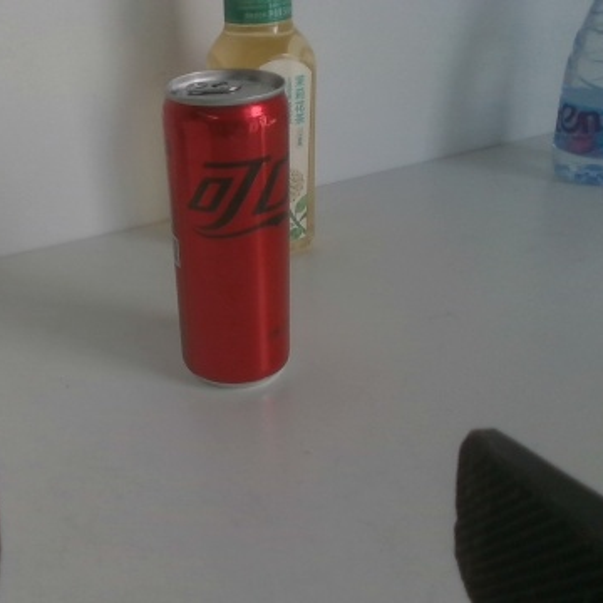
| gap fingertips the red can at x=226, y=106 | 22.5 cm |
